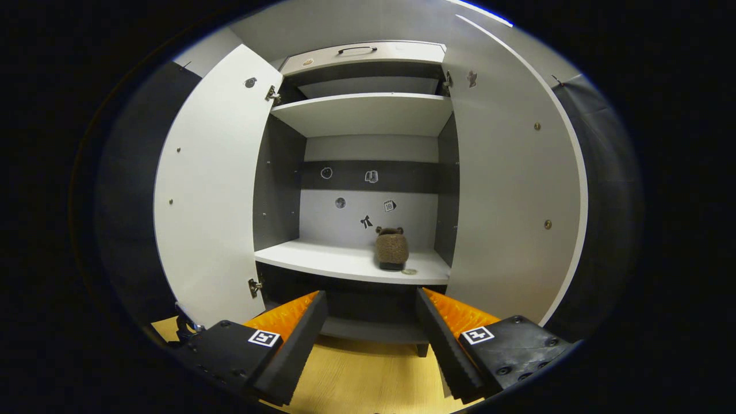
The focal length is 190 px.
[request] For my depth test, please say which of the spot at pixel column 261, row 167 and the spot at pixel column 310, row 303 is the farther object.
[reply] The spot at pixel column 261, row 167.
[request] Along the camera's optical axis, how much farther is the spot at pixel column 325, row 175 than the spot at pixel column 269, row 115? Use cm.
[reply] 24.4 cm.
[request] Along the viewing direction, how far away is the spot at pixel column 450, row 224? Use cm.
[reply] 43.0 cm.
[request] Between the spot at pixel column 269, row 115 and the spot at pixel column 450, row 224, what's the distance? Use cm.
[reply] 60.3 cm.
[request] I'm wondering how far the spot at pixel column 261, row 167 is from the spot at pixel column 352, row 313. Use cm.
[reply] 52.2 cm.
